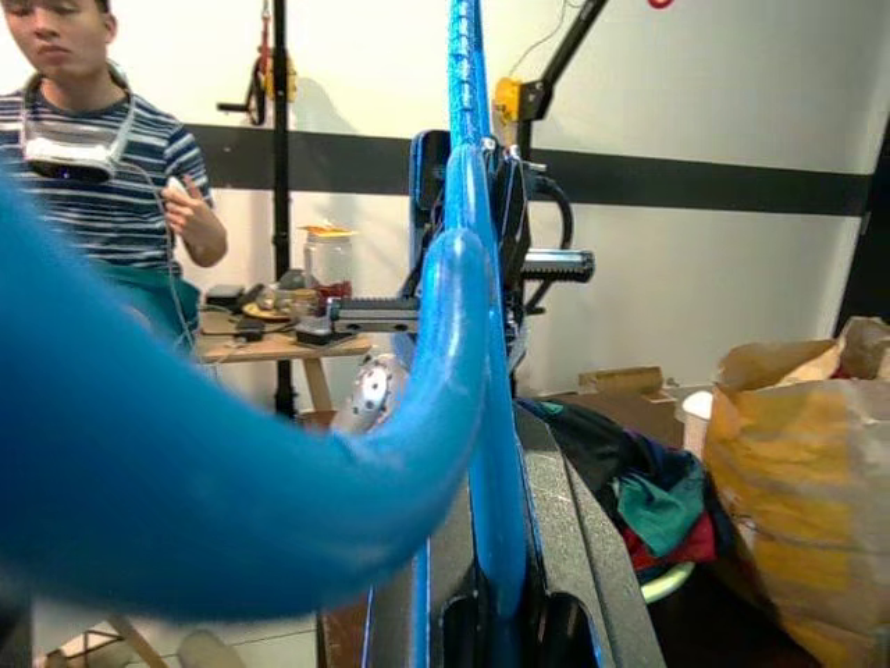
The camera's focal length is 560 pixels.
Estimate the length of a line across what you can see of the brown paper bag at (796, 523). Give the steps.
Real span ≈ 27.0 cm
Opposite edges: (796, 344), (796, 639)
Apparent span = 639 − 344 = 295 px
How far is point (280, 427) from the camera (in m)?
0.06
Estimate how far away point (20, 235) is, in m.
0.06
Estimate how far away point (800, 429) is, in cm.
46.3
